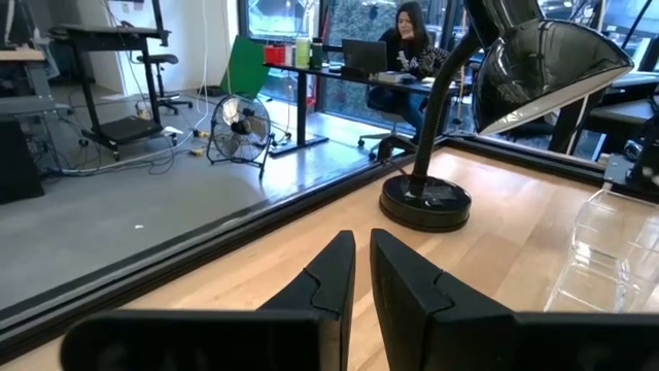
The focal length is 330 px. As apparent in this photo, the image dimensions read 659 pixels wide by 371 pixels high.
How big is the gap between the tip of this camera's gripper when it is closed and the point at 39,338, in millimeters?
296

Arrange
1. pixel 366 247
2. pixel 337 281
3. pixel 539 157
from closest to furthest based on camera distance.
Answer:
1. pixel 337 281
2. pixel 366 247
3. pixel 539 157

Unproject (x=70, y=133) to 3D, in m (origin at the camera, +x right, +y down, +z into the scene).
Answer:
(-2.435, -0.514, 3.068)

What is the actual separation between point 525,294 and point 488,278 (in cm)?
3.8

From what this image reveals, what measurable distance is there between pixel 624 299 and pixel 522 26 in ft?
0.99

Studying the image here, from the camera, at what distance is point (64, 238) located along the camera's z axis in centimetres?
183.1

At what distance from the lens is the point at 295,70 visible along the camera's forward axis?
264.2 centimetres

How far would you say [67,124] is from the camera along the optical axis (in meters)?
3.07

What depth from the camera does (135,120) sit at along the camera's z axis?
3.29 metres

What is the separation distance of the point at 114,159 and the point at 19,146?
740mm

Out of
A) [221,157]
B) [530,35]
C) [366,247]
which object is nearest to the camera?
[530,35]

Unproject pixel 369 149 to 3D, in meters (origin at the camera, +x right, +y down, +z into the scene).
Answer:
(0.381, -0.404, 3.479)

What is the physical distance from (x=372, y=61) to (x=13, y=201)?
8.466 ft

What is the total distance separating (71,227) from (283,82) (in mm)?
2903

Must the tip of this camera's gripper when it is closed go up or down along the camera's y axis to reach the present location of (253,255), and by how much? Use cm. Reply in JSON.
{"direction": "down", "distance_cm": 5.6}

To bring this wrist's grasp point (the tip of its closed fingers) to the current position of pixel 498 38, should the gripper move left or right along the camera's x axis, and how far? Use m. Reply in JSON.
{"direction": "right", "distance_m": 0.151}

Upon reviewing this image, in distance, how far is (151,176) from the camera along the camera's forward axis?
2.62 meters

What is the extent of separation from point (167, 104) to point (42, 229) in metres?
2.52

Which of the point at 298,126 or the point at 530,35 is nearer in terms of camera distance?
the point at 530,35

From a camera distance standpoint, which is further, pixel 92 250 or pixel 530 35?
pixel 92 250

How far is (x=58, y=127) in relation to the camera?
2.75 m

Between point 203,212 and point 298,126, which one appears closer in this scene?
point 203,212

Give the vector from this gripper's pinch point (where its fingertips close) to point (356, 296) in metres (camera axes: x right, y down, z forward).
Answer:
(0.014, 0.088, 0.222)

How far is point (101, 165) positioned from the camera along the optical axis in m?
2.73

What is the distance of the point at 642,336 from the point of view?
0.03 m

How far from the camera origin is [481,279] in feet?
1.19

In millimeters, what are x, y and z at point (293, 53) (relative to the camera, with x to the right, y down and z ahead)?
(-302, -1065, 2612)
